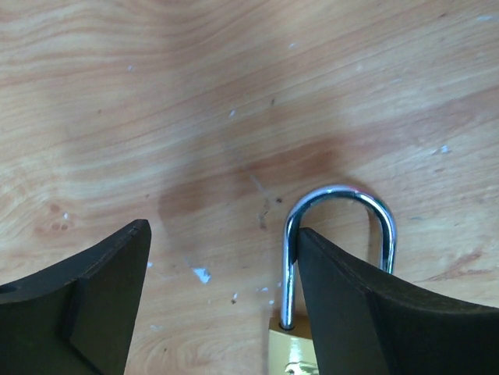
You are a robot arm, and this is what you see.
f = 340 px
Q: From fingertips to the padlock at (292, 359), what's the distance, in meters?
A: Estimated at 0.077 m.
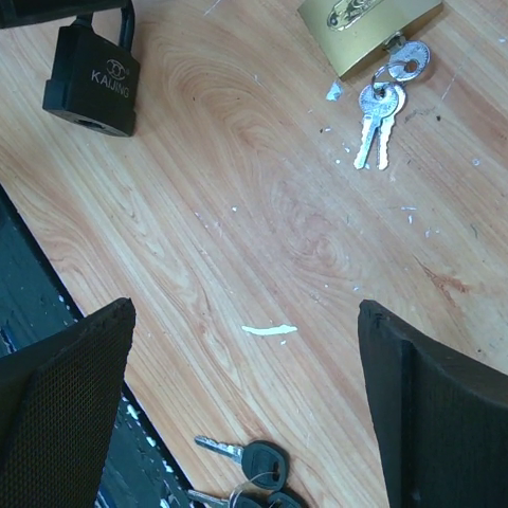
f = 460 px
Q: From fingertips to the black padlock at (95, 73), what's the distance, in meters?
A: Estimated at 0.184 m.
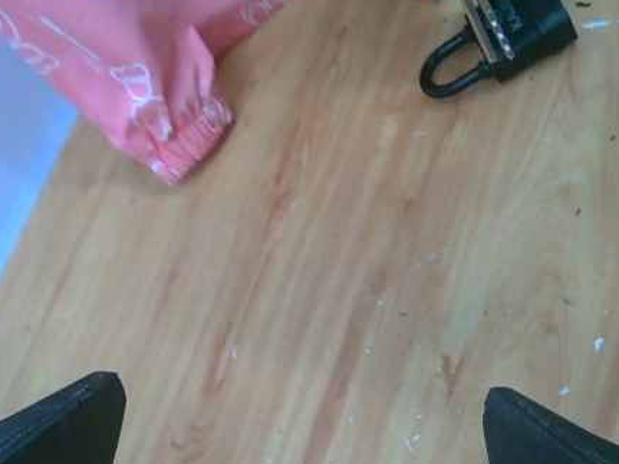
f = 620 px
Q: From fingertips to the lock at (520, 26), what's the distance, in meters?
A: Estimated at 0.293 m.
